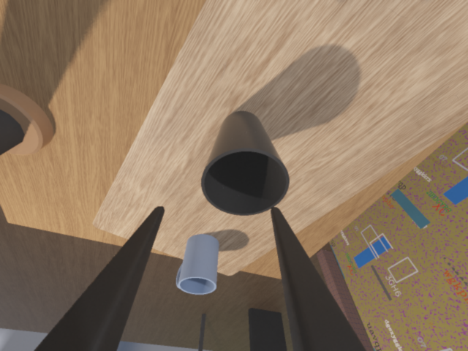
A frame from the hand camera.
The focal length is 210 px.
The left/right displacement of the mug at [199, 265] relative to the tool tip is 5 centimeters left.
The along-axis distance from the fingertips to the cup at [244, 170] works out to 13 centimeters.
In the left-right direction, the cup at [244, 170] is displaced from the claw by 2 centimeters right.
From the fingertips, the distance to the spot at [50, 30] comes to 27 centimeters.
The distance between the lens and the mug at [199, 265] is 37 centimeters.
The lateral correction needed for the spot at [268, 133] is to the right.
Centering the tool tip on the spot at [92, 57] calls for a sideways translation of 15 centimeters left.
